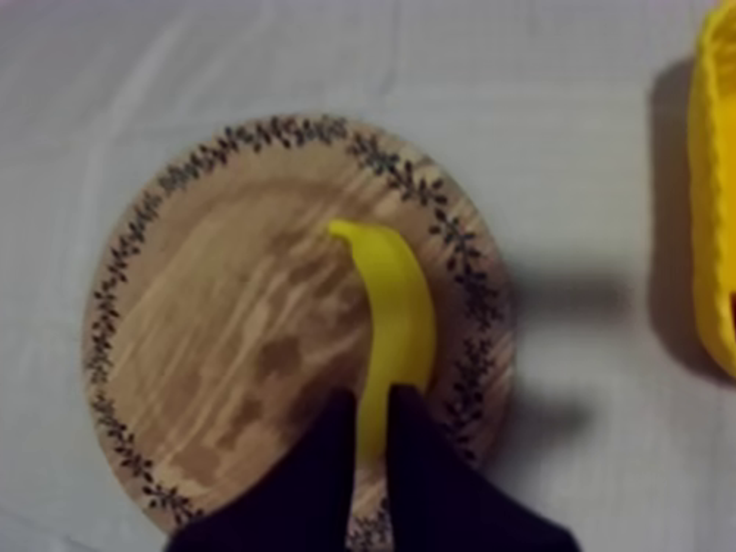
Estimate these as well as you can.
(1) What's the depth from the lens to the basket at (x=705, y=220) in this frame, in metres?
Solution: I'd say 0.226m.
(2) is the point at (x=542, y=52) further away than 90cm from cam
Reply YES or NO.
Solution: NO
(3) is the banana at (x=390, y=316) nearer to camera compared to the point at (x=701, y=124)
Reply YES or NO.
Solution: NO
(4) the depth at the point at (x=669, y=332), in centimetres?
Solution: The depth is 29.8cm.
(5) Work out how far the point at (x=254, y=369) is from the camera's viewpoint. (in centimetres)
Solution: Approximately 35.6cm.
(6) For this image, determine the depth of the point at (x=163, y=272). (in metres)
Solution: Roughly 0.386m from the viewpoint.
